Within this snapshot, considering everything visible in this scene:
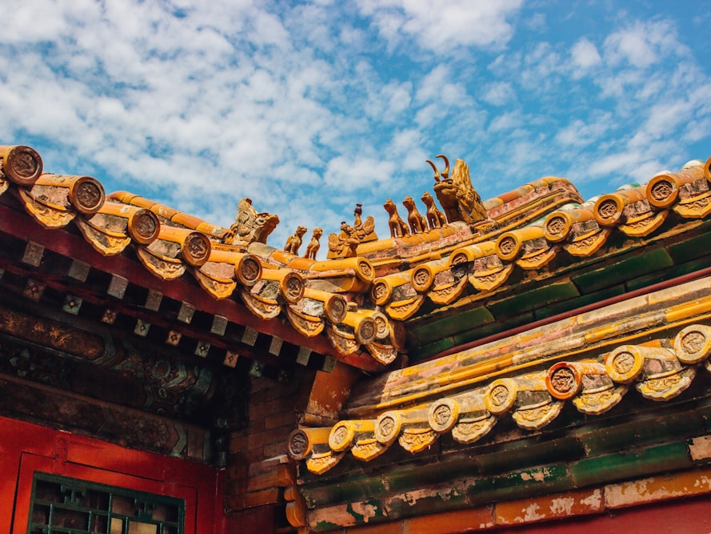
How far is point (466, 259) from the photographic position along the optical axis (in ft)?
23.1

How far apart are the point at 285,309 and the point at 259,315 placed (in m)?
0.31

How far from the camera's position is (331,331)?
6.48m

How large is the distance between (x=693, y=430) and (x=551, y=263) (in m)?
2.07

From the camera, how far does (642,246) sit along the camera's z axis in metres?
6.25

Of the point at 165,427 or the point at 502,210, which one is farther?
the point at 502,210

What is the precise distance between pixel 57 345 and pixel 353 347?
7.83 ft

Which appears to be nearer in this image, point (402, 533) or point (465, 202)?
point (402, 533)

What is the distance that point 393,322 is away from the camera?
740cm

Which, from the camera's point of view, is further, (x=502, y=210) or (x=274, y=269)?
(x=502, y=210)

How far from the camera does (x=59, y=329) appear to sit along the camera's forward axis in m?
6.08

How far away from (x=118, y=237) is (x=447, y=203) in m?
5.82

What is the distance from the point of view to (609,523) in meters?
5.31

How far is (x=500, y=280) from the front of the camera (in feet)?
22.2

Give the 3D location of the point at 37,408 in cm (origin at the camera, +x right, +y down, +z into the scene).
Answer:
(-255, 114, 624)

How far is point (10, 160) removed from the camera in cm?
461

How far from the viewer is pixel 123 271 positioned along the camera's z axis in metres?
5.49

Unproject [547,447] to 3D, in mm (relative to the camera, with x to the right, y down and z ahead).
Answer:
(1368, 1288, 5517)

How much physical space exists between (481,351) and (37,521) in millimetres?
3781

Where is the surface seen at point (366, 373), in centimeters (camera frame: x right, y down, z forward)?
(11, 100, 726)

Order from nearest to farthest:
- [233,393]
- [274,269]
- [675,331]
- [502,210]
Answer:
[675,331] → [274,269] → [233,393] → [502,210]

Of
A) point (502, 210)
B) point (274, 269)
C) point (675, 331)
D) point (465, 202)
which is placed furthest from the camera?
point (502, 210)

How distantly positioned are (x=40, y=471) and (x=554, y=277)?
4.50m
